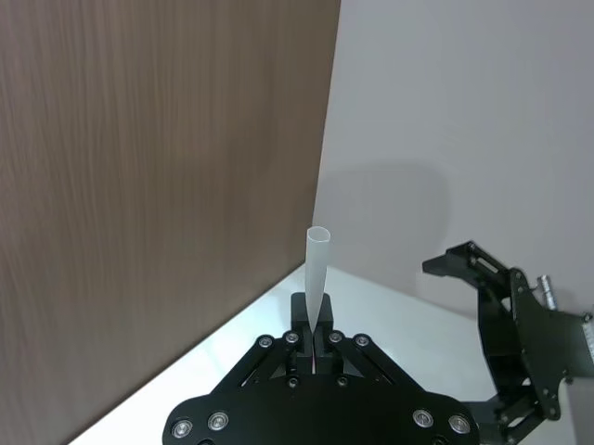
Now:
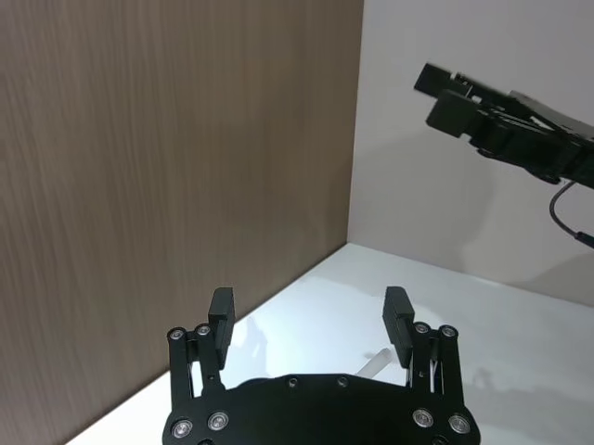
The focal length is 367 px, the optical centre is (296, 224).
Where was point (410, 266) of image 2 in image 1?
[366, 287]
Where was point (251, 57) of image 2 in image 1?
[220, 93]
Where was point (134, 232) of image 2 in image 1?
[90, 274]
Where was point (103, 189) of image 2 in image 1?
[59, 237]
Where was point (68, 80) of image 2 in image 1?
[24, 134]
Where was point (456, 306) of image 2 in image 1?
[404, 332]
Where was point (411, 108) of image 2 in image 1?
[376, 139]
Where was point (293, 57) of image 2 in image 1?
[263, 89]
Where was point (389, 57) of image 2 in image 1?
[359, 87]
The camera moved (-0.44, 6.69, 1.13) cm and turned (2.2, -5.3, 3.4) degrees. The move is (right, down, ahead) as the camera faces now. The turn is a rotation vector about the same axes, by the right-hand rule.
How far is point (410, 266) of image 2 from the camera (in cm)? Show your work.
In image 1: (366, 287)
Lens distortion: small
Corrected for the turn = (366, 287) rotated by (-2.2, 5.3, -3.4) degrees = (407, 298)
Disparity in y = 298 - 266 = 32 px
Pixels from centre = 298 - 224 = 74 px
Depth = (focal length * move down - pixels from centre * move ahead) / disparity = (367 * 6.69 - 74 * 1.13) / 32 = (2455.23 - 83.62) / 32 = 2371.61 / 32 = 74.1 cm
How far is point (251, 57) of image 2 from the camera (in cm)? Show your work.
In image 1: (220, 93)
Lens distortion: small
Corrected for the turn = (220, 93) rotated by (-2.2, 5.3, -3.4) degrees = (249, 114)
Disparity in y = 114 - 57 = 57 px
Pixels from centre = 114 - 224 = -110 px
Depth = (focal length * move down - pixels from centre * move ahead) / disparity = (367 * 6.69 - (-110) * 1.13) / 57 = (2455.23 - (-124.3)) / 57 = 2579.53 / 57 = 45.3 cm
